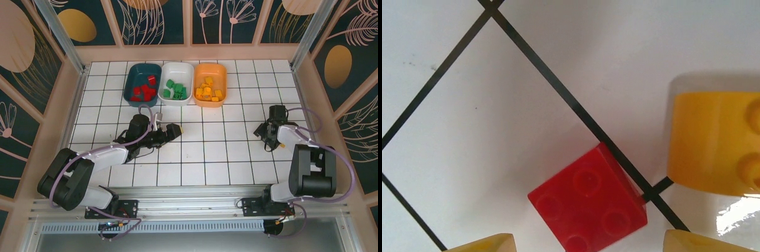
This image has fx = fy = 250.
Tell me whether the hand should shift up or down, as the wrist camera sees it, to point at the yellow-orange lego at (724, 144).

up

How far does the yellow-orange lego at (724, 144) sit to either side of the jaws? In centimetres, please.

4.2 right

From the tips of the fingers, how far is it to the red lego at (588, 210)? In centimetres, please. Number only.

1.7

